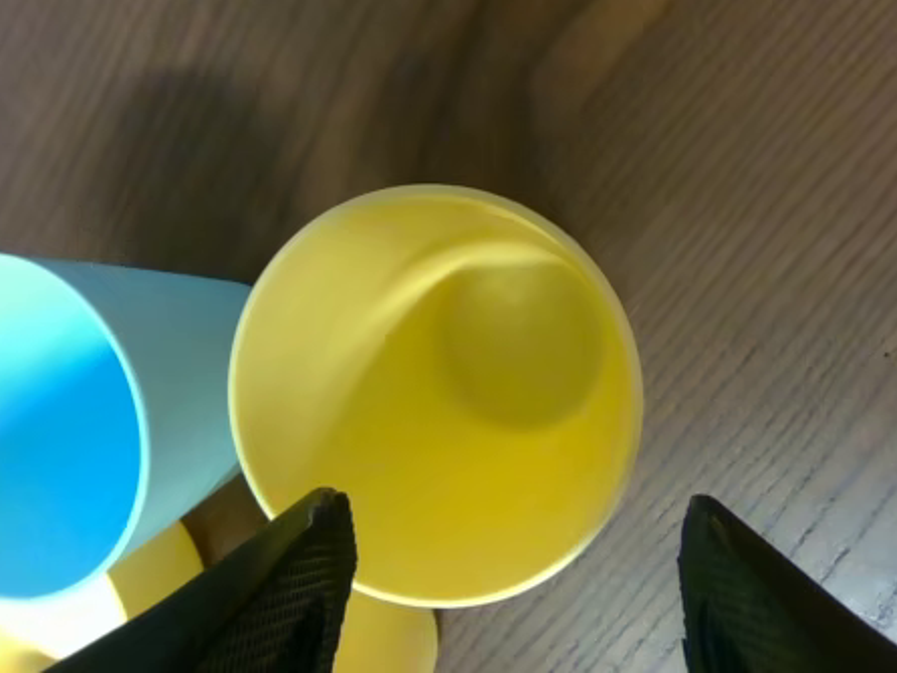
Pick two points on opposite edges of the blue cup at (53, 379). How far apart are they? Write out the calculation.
Physical span ≈ 7.2 cm
Endpoints: (39, 596), (62, 262)
Span in pixels = √((62 - 39)² + (596 - 262)²) = 335 px
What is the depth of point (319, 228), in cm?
12.0
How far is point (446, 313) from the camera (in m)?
0.194
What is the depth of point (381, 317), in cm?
16.7
